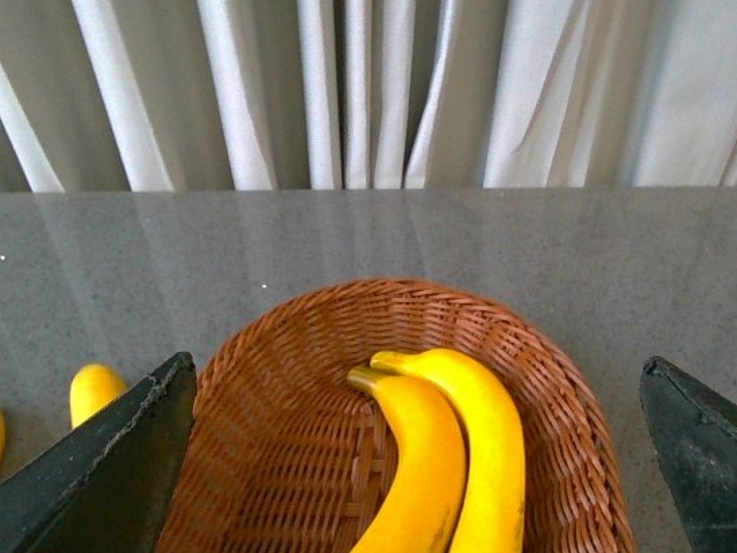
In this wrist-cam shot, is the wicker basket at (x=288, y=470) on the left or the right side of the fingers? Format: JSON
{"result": "left"}
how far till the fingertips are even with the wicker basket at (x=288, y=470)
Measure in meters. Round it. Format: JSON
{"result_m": 0.14}
